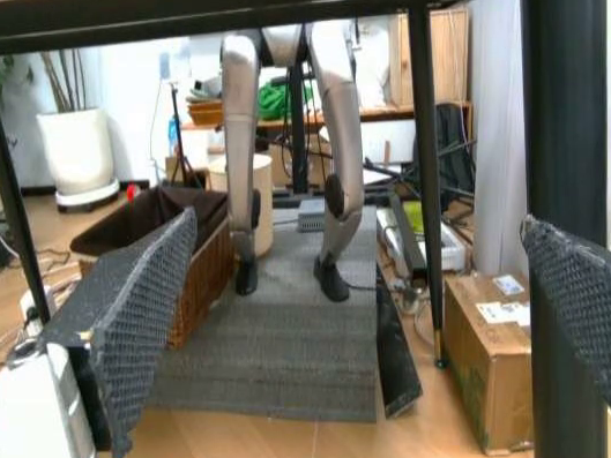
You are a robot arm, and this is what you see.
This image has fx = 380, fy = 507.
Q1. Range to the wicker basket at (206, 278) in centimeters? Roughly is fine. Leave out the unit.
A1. 115

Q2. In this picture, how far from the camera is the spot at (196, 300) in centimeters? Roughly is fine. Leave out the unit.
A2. 111

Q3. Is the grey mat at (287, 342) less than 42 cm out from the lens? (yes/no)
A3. No

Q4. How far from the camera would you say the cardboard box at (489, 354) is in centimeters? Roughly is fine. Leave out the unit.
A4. 77

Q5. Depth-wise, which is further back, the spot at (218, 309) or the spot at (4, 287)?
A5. spot at (4, 287)

